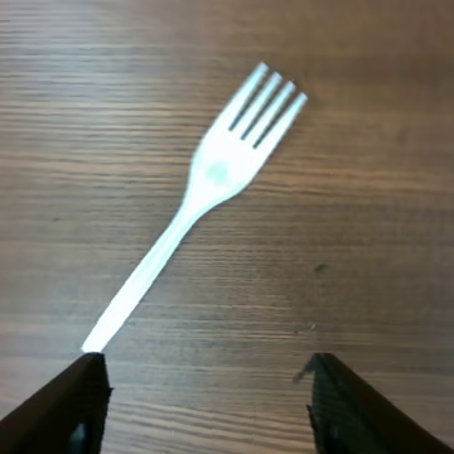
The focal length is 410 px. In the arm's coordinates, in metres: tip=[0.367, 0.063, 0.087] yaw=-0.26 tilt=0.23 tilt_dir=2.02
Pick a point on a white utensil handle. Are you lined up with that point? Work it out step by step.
White utensil handle: at (138, 284)
Going straight down, the gripper lands at: (242, 241)
Offset right in the image ~ -0.051 m
Offset up in the image ~ -0.025 m
Image right, in the arm's axes = (cos(yaw), sin(yaw)) = (cos(-0.26), sin(-0.26)) = (0.966, -0.257)
Image up, in the arm's axes = (-sin(yaw), cos(yaw)) = (0.257, 0.966)
Move = offset right * image right + offset up * image up = -0.051 * (0.966, -0.257) + (-0.025) * (0.257, 0.966) = (-0.056, -0.011) m
New position = tip + move = (0.367, 0.063) + (-0.056, -0.011) = (0.311, 0.052) m
Length of the move = sqrt((-0.056)**2 + (-0.011)**2) = 0.057 m
Lined up (within 0.02 m)? 0.057 >= 0.02, so no
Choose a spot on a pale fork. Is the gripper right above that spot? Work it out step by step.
Pale fork: at (244, 136)
Going straight down, the gripper lands at: (242, 241)
Offset right in the image ~ 0.000 m
Offset up in the image ~ 0.048 m
Image right, in the arm's axes = (cos(yaw), sin(yaw)) = (cos(-0.26), sin(-0.26)) = (0.966, -0.257)
Image up, in the arm's axes = (-sin(yaw), cos(yaw)) = (0.257, 0.966)
Move = offset right * image right + offset up * image up = 0.000 * (0.966, -0.257) + 0.048 * (0.257, 0.966) = (0.012, 0.046) m
New position = tip + move = (0.367, 0.063) + (0.012, 0.046) = (0.379, 0.109) m
Length of the move = sqrt(0.012**2 + 0.046**2) = 0.048 m
Lined up (within 0.02 m)? 0.048 >= 0.02, so no
